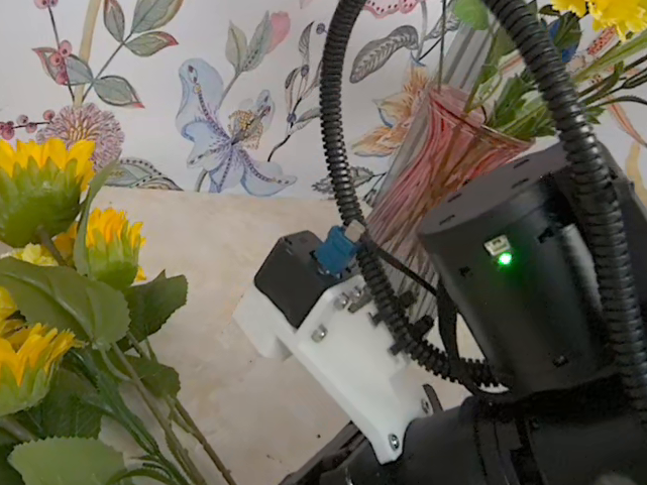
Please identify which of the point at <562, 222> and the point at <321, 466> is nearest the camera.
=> the point at <562, 222>
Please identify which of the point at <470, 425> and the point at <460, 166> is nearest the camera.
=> the point at <470, 425>
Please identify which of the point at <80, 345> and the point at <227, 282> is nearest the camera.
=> the point at <80, 345>
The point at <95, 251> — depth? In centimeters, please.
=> about 46.2cm
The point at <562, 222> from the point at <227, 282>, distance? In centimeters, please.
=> about 42.9cm
